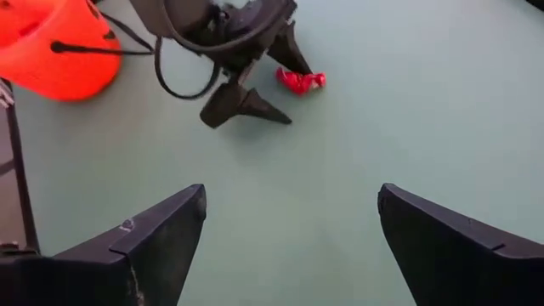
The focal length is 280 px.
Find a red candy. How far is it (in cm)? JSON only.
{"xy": [301, 83], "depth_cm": 37.0}
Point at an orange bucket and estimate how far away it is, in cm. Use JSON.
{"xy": [66, 76], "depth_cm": 39.1}
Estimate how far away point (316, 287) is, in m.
0.291
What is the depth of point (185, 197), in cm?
8.9
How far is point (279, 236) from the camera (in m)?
0.318
